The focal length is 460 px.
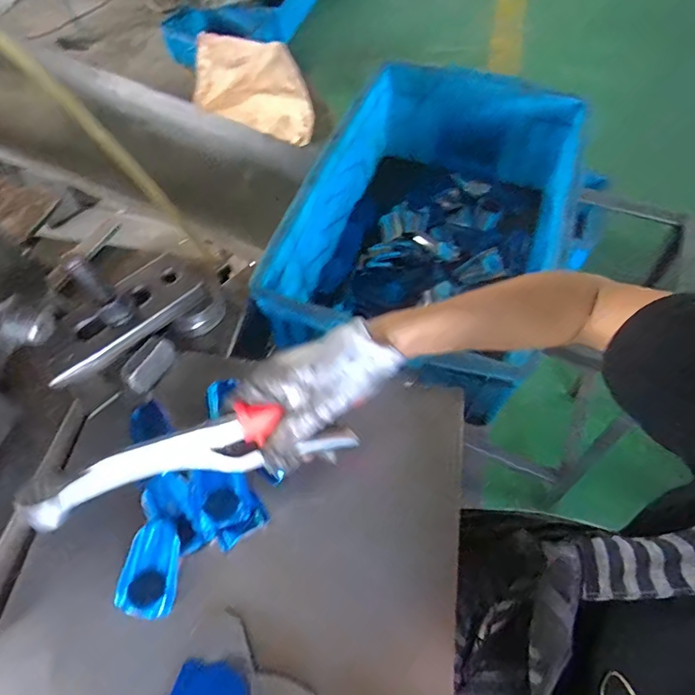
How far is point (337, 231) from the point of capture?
67.6 centimetres

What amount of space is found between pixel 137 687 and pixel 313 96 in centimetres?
245.7

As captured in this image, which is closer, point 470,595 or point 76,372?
point 76,372

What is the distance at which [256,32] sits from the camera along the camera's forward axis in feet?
7.750

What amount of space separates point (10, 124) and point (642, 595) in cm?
194.8

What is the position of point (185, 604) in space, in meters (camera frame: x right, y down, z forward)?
(-0.141, 0.224, 0.398)

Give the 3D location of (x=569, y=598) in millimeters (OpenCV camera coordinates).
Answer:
(133, 151, 274)

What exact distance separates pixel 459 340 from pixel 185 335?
292 mm

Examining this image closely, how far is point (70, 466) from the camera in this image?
415 mm

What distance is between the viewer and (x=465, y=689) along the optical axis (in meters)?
0.437

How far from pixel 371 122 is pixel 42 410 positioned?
0.669 meters

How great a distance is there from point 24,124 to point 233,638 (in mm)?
1760

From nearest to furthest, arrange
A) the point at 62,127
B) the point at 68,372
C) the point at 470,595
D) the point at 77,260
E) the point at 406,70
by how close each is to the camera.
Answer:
the point at 77,260
the point at 68,372
the point at 470,595
the point at 406,70
the point at 62,127

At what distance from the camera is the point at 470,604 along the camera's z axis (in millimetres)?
479

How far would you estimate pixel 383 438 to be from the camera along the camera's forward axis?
21.71 inches

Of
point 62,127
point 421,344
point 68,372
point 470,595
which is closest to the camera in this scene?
point 421,344

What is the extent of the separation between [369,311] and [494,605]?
375 mm

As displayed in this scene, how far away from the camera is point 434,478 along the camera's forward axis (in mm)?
545

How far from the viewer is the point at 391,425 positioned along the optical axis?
54.7 centimetres

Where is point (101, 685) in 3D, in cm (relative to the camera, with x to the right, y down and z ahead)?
(-19.1, 26.2, 35.4)

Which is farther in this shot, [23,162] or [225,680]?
[23,162]

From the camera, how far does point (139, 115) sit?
150.8cm

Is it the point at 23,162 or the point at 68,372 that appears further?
the point at 23,162
